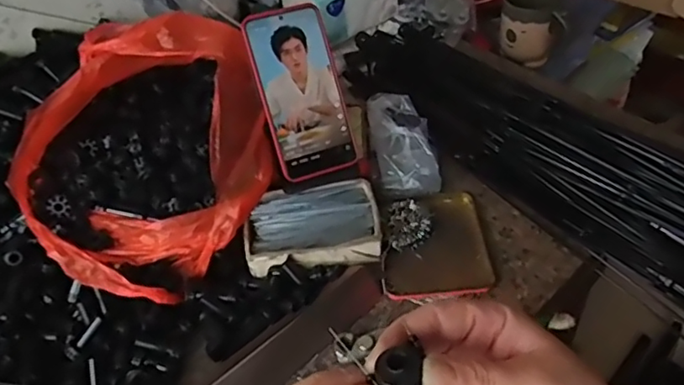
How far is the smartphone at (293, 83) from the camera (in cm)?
54.9
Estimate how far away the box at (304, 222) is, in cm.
54.6
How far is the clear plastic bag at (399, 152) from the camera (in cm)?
60.9
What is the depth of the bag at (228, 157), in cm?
53.6
